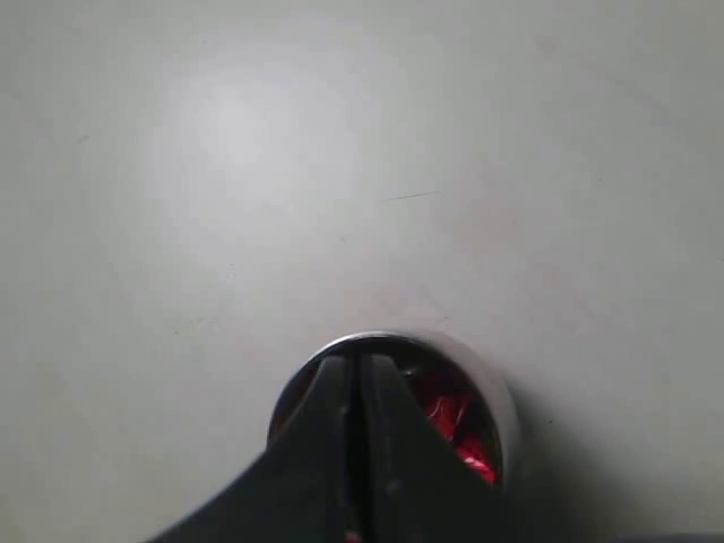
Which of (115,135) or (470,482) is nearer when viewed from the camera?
(470,482)

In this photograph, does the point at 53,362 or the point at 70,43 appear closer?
the point at 53,362

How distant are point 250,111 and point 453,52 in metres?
0.104

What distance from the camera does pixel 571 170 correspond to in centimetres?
23.0

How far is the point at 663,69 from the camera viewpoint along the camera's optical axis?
0.747 feet

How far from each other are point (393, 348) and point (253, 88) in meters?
0.178

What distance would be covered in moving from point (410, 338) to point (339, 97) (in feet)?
0.492

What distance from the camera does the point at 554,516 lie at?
0.204 meters

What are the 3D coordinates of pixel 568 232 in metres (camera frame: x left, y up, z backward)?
(-0.084, 0.006, -0.225)

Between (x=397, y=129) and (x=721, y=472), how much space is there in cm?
18.1

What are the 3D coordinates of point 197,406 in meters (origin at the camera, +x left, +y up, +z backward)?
(0.074, -0.073, -0.256)

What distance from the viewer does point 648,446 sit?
0.201 meters

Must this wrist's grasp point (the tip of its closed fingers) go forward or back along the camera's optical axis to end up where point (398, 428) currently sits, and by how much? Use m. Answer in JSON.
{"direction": "back", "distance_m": 0.034}

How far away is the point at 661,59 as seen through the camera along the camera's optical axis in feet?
0.751

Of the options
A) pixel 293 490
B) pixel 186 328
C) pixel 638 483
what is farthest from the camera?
pixel 186 328

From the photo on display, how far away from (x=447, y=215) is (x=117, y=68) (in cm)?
21.1

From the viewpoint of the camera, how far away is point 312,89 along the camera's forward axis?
0.277 meters

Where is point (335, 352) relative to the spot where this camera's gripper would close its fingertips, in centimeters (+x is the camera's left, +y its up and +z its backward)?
(0.7, 0.1, -4.7)

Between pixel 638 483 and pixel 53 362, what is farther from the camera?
pixel 53 362

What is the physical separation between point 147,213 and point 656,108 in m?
0.240

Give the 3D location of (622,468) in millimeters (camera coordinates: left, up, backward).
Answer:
(-94, -79, -201)

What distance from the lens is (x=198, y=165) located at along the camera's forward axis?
28.7 centimetres

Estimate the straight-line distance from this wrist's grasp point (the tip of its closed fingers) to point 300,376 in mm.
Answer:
51

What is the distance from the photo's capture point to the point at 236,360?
256 millimetres

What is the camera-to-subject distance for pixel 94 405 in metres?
0.272

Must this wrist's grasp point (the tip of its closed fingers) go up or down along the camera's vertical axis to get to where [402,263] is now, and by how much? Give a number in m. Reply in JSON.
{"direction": "up", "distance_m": 0.025}

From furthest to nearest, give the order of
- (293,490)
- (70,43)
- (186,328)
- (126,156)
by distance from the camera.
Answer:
1. (70,43)
2. (126,156)
3. (186,328)
4. (293,490)
